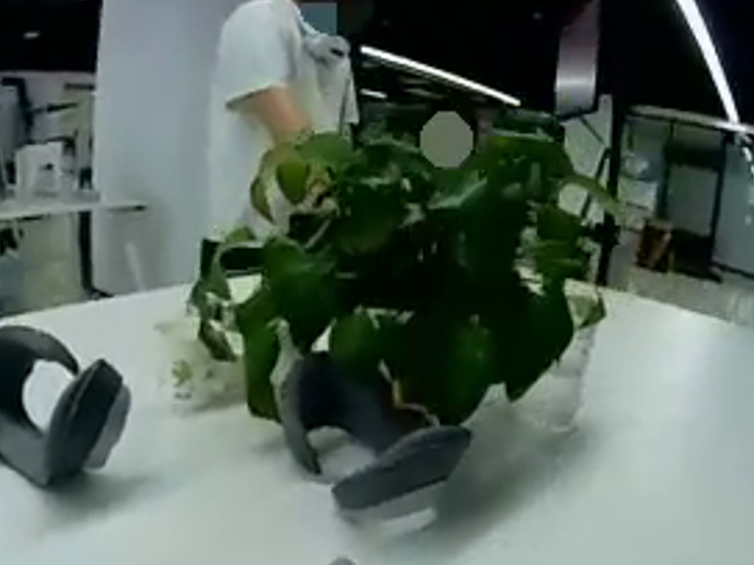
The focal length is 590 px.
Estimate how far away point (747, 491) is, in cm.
49.2
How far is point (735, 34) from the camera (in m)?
3.42
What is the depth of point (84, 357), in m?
0.70
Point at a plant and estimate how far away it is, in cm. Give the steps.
Location: (429, 274)
Endpoints: (399, 140), (399, 404)
Apparent span = 404 - 140 = 264 px
Real span ≈ 21.6 cm
Depth = focal length × real span / apparent span = 590 × 21.6 / 264 = 48.3 cm
